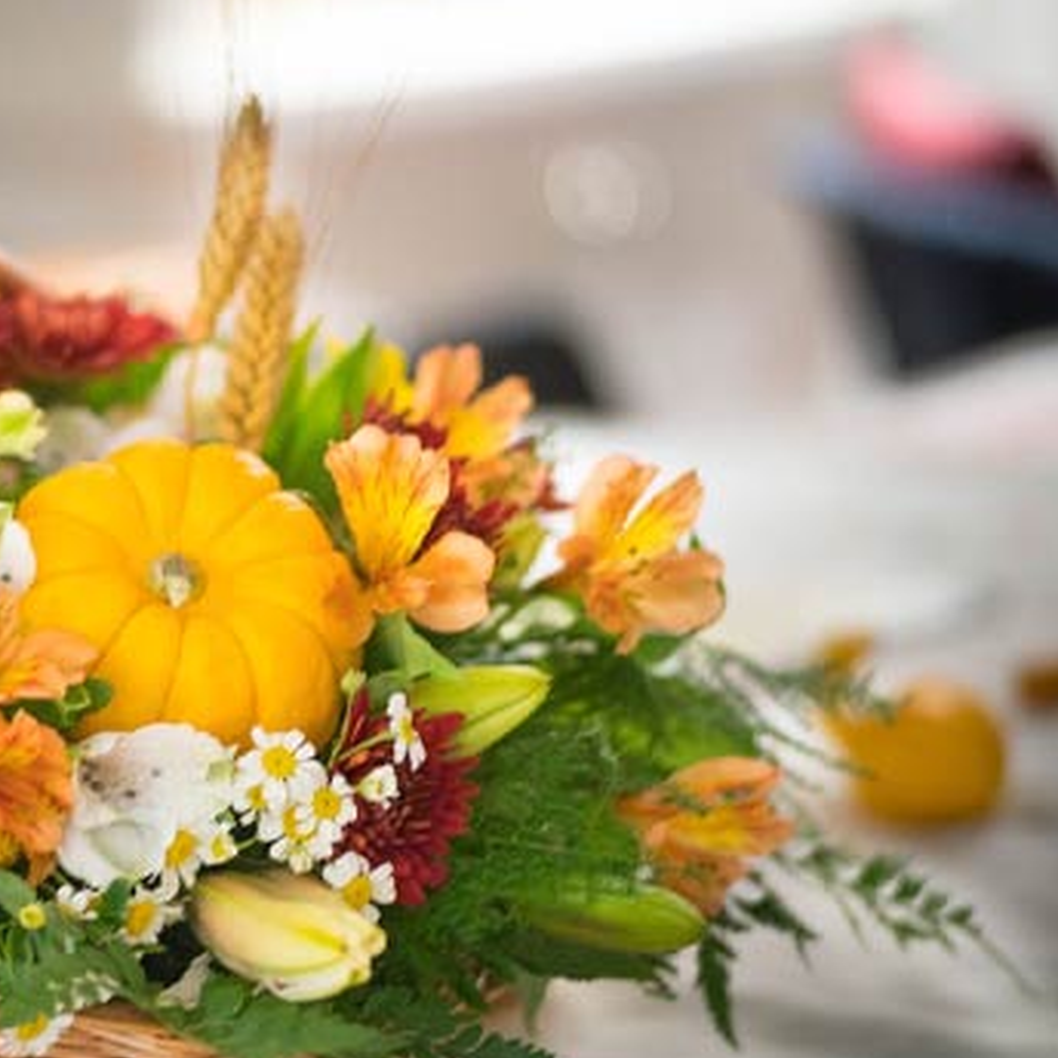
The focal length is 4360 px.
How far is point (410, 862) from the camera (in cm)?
103.1
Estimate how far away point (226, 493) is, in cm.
106.1
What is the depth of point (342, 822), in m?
1.025
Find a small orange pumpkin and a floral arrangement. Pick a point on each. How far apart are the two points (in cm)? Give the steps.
Small orange pumpkin: pixel (195, 588), depth ≈ 104.9 cm
Floral arrangement: pixel (38, 693), depth ≈ 101.1 cm
Offset in the image plane ≈ 4.5 cm
Depth offset = 104.9 − 101.1 = 3.8 cm
Distance = √(offset in the image plane² + depth offset²) = √(4.5² + 3.8²) = 5.9 cm
